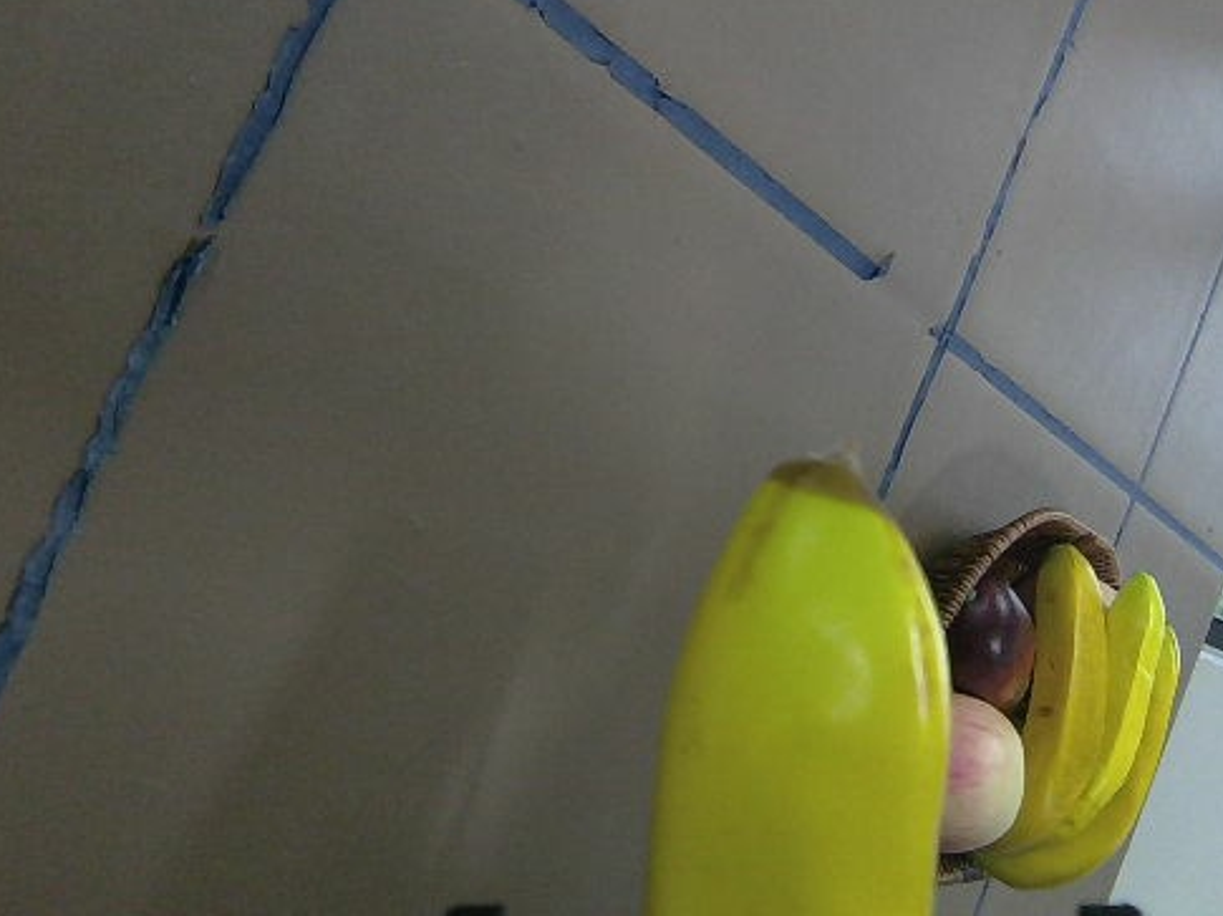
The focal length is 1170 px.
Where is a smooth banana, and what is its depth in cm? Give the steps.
Position in the image: (1060, 738)
Edges: (1032, 845), (1090, 566)
Apparent size = √((1090 - 1032)² + (845 - 566)²) = 285 px
Actual size ≈ 15.9 cm
Depth = focal length × actual size / apparent size = 1170 × 15.9 / 285 = 65.3 cm
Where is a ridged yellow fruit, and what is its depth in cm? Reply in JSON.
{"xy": [1067, 859], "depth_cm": 67.4}
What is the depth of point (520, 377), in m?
0.393
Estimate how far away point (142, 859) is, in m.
0.328
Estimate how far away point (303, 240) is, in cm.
31.8
